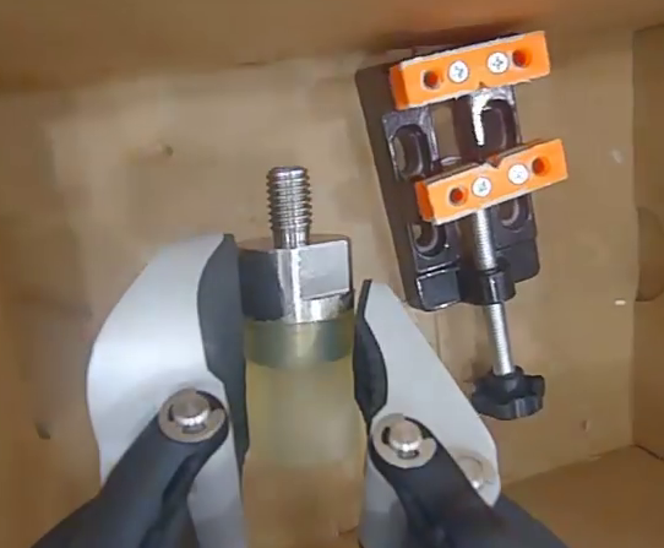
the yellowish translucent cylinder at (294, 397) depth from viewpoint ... 12.5 centimeters
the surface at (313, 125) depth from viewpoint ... 24.6 centimeters
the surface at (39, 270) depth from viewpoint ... 22.0 centimeters
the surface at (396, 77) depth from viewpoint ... 21.1 centimeters
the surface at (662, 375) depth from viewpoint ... 29.9 centimeters
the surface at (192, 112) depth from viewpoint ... 23.0 centimeters
